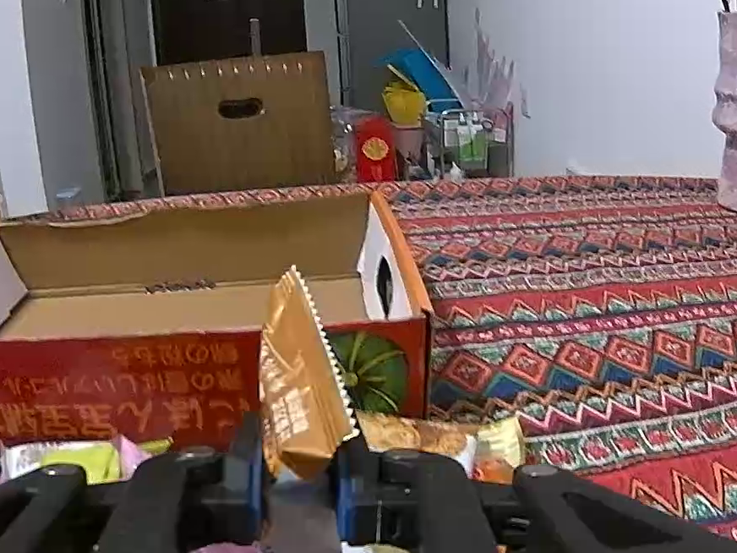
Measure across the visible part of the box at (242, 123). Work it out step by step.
Real span ≈ 38.0 cm
Edge pixels: (150, 131), (329, 116)
Span in the image = √((329 - 150)² + (131 - 116)²) = 180 px
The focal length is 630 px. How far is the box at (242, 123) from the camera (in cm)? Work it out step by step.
Distance from the camera = focal length × real span / span in the image = 630 × 38.0 / 180 = 133.0 cm
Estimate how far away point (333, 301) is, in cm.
47.2
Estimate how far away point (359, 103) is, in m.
3.125
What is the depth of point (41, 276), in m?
0.515
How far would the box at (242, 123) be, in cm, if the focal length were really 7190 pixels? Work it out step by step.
Distance from the camera = focal length × real span / span in the image = 7190 × 38.0 / 180 = 1517.9 cm
